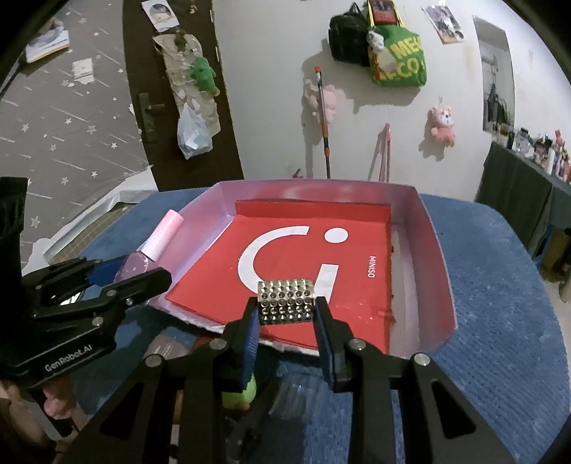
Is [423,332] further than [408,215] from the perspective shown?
No

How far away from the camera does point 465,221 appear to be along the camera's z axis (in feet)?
0.952

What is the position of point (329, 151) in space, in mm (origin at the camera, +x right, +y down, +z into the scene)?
(258, -579, 1208)

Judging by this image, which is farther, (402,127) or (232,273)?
(402,127)

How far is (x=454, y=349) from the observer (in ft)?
0.471

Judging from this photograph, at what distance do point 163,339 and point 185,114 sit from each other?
1157mm

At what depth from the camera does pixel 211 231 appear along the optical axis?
352 mm

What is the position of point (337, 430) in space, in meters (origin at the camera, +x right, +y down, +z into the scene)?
(0.039, 0.137, 0.119)

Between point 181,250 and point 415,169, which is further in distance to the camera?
point 415,169

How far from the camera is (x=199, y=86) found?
0.936 meters

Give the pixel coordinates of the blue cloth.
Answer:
(500,286)

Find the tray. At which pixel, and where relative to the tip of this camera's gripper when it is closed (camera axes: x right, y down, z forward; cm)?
[425,228], offset (14.8, -5.7, 7.2)

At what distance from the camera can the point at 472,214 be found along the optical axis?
0.994 ft

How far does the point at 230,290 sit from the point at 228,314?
3.6cm

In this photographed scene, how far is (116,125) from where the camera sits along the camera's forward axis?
0.565m

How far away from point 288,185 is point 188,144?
90.6 cm

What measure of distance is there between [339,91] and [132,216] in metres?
1.269

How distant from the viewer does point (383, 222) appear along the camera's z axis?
29.6 cm

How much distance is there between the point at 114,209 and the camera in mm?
655
